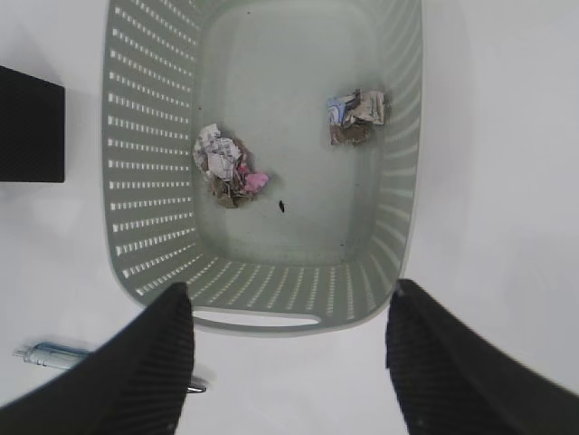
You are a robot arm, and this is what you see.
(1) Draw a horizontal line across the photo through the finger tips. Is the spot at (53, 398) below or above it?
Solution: below
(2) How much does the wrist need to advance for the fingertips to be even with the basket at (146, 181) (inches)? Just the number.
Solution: 6
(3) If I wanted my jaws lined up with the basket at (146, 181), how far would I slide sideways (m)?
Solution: left 0.08
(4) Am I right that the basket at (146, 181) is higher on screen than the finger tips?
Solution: yes
